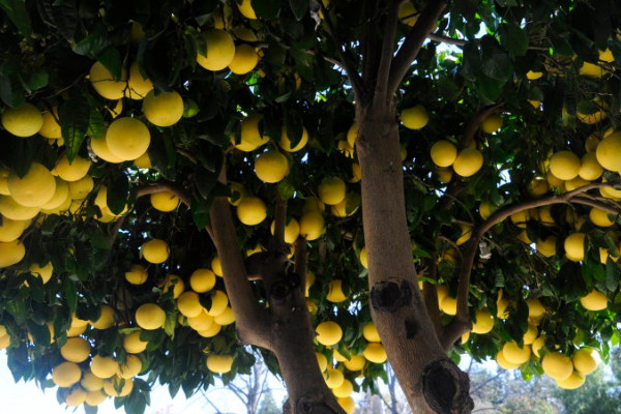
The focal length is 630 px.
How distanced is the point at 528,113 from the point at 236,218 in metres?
1.03

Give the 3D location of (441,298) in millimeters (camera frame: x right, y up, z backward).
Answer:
(486, -340, -2342)

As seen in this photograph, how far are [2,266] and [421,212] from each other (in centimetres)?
121

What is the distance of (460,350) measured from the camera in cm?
244

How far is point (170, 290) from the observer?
6.96ft

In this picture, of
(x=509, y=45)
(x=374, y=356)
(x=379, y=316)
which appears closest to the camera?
(x=509, y=45)

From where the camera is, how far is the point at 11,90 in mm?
1065

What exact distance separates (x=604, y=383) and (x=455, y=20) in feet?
23.9

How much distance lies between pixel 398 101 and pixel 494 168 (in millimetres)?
397

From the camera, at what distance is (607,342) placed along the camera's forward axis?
8.27ft

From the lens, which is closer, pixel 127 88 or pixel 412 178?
pixel 127 88

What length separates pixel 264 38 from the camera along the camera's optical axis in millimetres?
1595

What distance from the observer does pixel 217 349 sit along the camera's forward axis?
7.62ft

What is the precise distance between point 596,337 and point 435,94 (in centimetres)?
123

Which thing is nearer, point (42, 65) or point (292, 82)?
point (42, 65)

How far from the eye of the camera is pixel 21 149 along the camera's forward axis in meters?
1.23

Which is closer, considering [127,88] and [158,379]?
[127,88]

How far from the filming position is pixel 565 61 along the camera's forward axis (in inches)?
64.7

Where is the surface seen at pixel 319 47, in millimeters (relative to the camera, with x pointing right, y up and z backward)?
(22, 406, -1602)

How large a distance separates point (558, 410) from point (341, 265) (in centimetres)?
832

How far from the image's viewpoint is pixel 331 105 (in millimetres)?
1970

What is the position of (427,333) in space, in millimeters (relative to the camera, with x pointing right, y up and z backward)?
(257, -277, -1379)

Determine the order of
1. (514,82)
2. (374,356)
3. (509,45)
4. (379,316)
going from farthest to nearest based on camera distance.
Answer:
(374,356)
(514,82)
(379,316)
(509,45)
